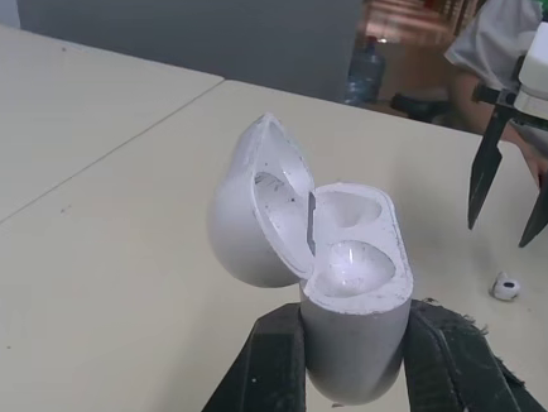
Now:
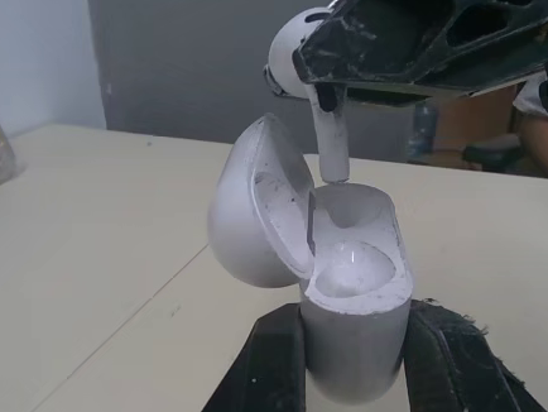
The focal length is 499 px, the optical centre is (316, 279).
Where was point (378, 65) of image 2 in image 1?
moved
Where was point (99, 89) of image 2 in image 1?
out of view
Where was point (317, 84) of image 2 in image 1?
moved
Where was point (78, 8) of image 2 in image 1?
out of view
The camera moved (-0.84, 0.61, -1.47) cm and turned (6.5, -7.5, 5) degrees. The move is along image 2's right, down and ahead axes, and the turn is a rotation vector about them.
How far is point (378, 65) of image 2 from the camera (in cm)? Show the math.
Match in image 1: it moved, so can't triangulate
Depth ≈ 8.2 cm
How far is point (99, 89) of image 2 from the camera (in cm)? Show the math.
Match in image 1: out of view, so can't triangulate
Depth ≈ 80.7 cm
